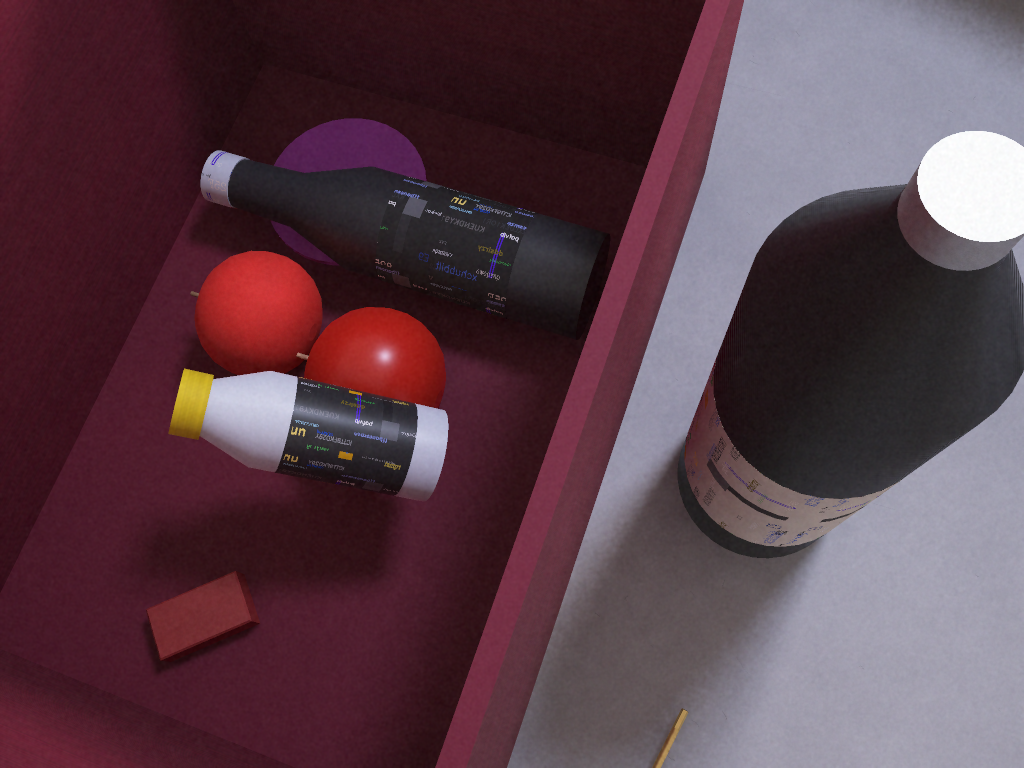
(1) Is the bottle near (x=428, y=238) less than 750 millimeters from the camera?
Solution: yes
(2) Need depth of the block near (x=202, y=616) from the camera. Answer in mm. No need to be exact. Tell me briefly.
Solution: 506 millimeters, roughly.
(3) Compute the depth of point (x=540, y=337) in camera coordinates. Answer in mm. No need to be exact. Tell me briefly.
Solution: Roughly 558 millimeters.
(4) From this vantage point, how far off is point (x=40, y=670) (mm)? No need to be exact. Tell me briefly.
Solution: About 502 millimeters.
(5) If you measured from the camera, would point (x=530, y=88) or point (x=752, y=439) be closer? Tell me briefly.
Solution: Should be point (x=752, y=439).
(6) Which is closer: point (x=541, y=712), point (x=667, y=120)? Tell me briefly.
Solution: Point (x=667, y=120), I think.
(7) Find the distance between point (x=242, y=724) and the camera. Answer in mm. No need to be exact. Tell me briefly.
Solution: Approximately 503 millimeters.
